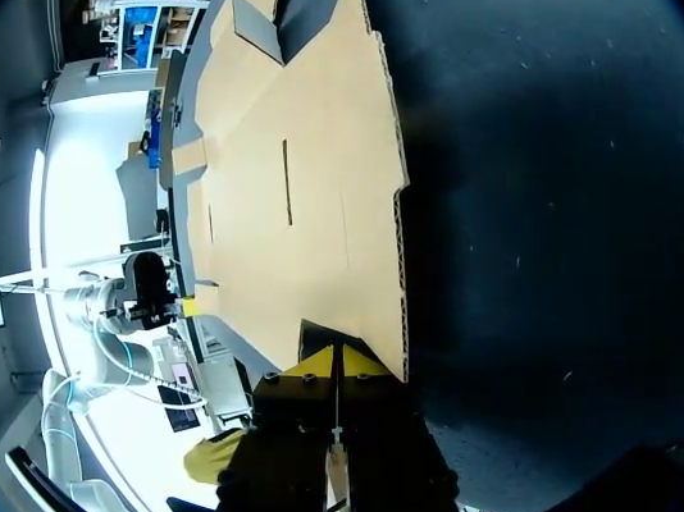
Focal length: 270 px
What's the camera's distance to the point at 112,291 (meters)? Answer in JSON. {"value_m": 0.318}
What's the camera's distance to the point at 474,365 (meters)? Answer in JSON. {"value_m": 0.066}
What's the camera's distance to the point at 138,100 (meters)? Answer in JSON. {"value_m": 2.302}
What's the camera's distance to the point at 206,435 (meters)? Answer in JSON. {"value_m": 2.423}
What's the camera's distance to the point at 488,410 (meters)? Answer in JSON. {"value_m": 0.062}
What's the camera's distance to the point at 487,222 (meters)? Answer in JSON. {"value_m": 0.059}
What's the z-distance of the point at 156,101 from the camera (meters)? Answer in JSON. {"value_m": 2.318}
